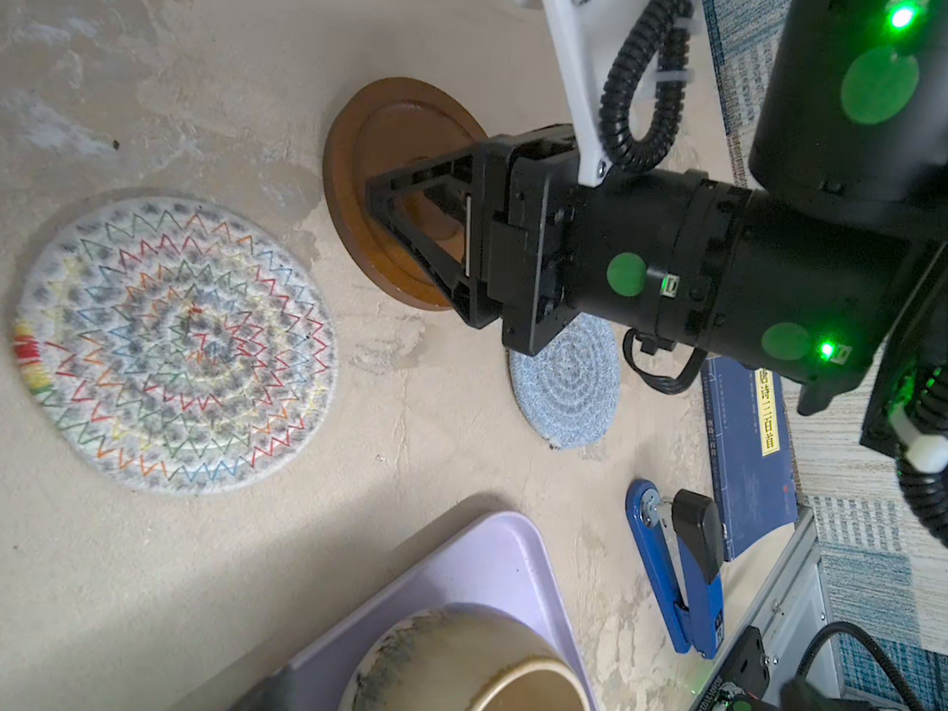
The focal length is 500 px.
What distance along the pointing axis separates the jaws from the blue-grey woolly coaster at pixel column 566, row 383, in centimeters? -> 24.4 cm
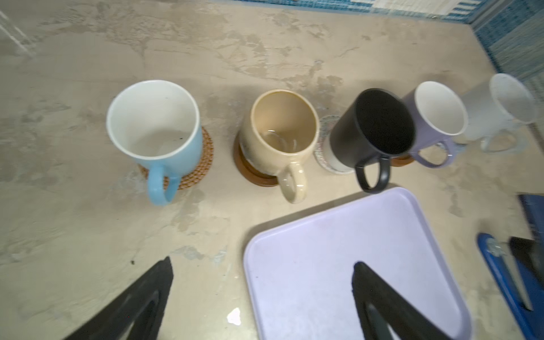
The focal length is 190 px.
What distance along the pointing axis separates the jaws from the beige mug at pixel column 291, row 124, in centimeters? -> 21.0 cm
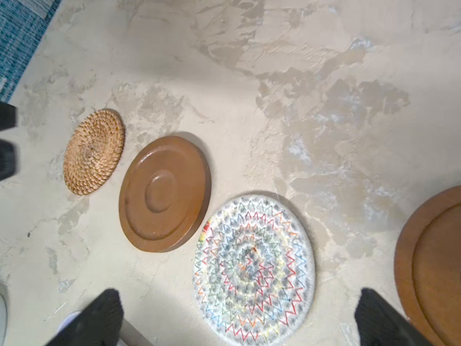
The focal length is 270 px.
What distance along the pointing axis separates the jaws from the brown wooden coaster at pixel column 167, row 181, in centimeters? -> 17.5 cm
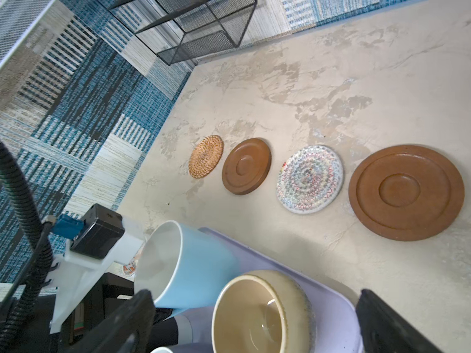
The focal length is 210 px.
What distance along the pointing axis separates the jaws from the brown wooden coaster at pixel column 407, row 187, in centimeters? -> 15.7 cm
